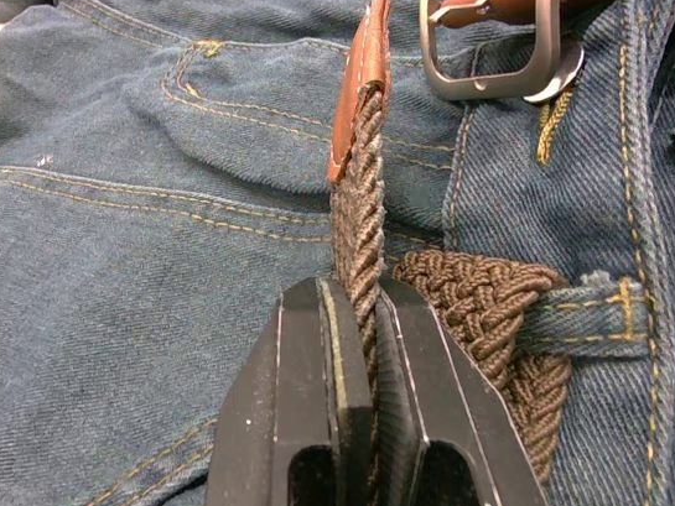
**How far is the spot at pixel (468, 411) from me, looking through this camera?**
About 6.1 centimetres

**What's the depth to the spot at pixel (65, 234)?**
About 15.9 centimetres

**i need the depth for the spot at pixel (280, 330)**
About 7.1 centimetres

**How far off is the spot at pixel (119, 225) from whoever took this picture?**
About 15.2 centimetres

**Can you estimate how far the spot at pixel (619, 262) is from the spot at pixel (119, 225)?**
About 13.6 centimetres

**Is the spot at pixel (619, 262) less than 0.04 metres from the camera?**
No

